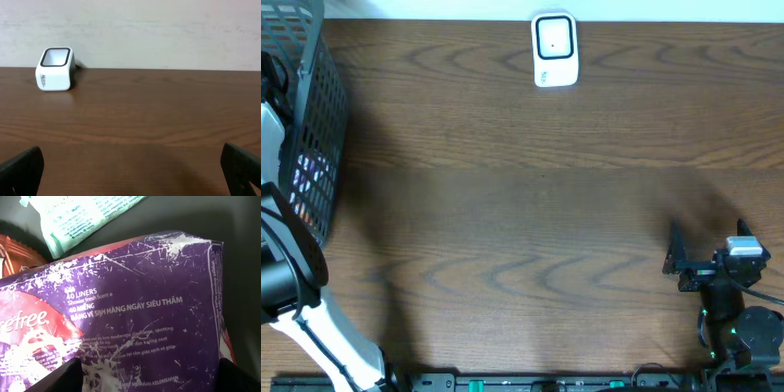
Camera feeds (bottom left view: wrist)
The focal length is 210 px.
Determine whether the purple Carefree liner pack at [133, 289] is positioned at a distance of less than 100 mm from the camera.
Yes
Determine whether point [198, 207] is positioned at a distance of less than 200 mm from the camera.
Yes
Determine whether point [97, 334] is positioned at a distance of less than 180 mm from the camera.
Yes
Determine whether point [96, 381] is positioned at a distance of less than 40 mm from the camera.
No
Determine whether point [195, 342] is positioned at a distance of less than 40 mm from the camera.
No
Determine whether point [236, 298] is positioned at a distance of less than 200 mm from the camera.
Yes
